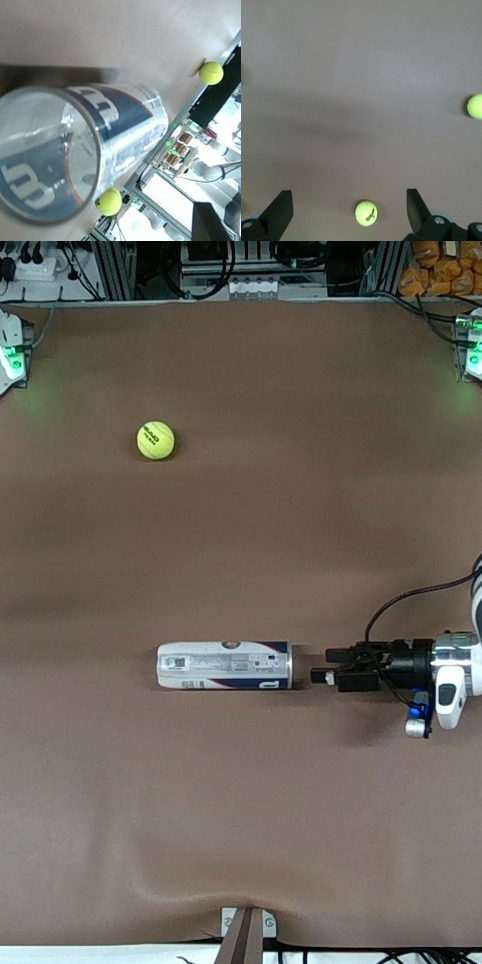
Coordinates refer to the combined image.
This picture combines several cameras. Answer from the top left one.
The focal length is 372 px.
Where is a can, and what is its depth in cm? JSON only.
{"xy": [49, 154], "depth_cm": 24.8}
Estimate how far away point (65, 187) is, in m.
0.241
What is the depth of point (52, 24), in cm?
20.7
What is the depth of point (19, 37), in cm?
18.9
